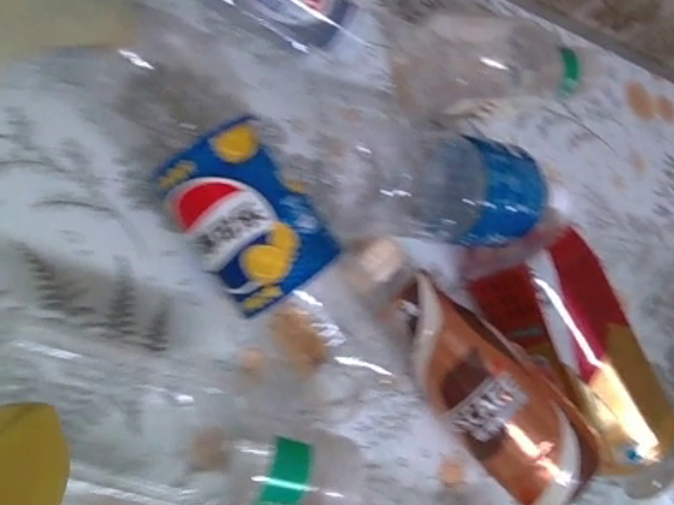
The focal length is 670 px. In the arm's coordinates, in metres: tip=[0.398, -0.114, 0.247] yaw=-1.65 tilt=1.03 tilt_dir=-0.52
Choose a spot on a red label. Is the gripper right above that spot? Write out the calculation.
Red label: pixel (594, 349)
Going straight down, the gripper lands at: (68, 477)
Error right in the image ≈ 0.248 m
Error up in the image ≈ 0.065 m
Image right, in the arm's axes = (cos(yaw), sin(yaw)) = (cos(-1.65), sin(-1.65)) = (-0.079, -0.997)
Image up, in the arm's axes = (-sin(yaw), cos(yaw)) = (0.997, -0.079)
Move = error right × image right + error up × image up = 0.248 × (-0.079, -0.997) + 0.065 × (0.997, -0.079) = (0.045, -0.252) m
Goal = tip + move = (0.398, -0.114) + (0.045, -0.252) = (0.443, -0.366) m
Length of the move = √(0.045² + (-0.252)²) = 0.256 m
Lined up (within 0.02 m)? 0.256 ≥ 0.02, so no
